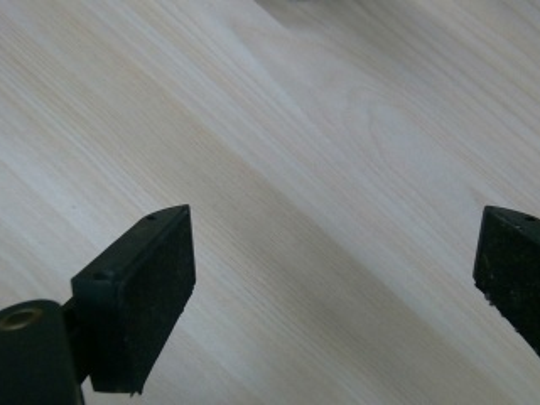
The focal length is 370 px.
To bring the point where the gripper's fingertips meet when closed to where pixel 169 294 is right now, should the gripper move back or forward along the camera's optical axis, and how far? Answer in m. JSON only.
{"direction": "back", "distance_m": 0.025}

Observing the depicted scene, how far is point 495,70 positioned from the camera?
0.194m

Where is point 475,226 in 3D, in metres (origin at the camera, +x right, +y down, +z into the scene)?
(0.107, 0.013, 0.182)

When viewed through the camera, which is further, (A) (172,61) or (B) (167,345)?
(A) (172,61)

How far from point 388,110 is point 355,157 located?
0.033 meters

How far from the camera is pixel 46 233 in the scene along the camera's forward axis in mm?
189

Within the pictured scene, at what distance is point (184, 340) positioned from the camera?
179mm

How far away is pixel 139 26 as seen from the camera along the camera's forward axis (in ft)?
0.669

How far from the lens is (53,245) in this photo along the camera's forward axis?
0.188 meters

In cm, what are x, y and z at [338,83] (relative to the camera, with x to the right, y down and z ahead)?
(3.7, -6.4, 19.6)

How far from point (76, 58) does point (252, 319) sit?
16.4 centimetres

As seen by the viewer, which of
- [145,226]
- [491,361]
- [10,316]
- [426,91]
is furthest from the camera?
[426,91]

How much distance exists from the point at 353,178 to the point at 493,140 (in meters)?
0.081

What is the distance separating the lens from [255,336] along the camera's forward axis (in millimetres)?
178

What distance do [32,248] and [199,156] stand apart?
0.092 m

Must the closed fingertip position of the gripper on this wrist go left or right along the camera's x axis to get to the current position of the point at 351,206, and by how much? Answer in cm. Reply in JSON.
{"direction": "right", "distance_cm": 2.3}

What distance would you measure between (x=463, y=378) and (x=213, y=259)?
13.7cm

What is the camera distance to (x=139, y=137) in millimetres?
195

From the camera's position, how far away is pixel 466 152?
7.40 inches

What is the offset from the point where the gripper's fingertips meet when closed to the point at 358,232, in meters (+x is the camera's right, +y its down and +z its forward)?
(0.026, 0.007, 0.073)

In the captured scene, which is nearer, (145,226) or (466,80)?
(145,226)

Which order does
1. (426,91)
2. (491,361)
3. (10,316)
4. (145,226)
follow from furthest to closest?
1. (426,91)
2. (491,361)
3. (145,226)
4. (10,316)

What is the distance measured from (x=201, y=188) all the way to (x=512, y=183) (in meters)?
0.164

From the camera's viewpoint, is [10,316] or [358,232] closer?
[10,316]

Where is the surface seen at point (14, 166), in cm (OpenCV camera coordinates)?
(-12.7, -1.8, 19.5)

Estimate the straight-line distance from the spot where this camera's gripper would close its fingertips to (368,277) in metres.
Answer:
0.081

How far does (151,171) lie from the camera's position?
7.56 inches
